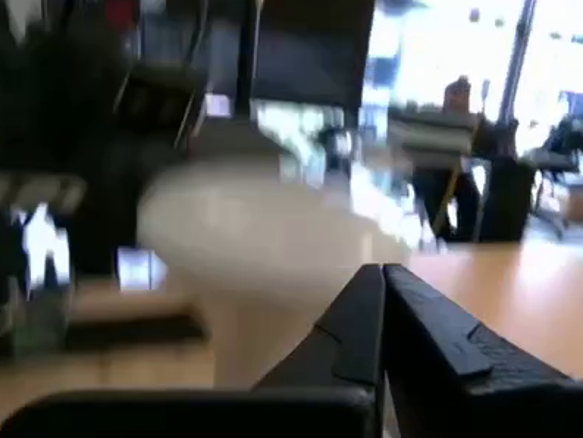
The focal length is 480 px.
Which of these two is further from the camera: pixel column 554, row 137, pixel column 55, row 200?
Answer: pixel column 554, row 137
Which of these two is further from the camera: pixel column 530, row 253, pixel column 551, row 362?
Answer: pixel column 530, row 253
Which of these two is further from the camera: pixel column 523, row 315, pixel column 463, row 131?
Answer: pixel column 463, row 131
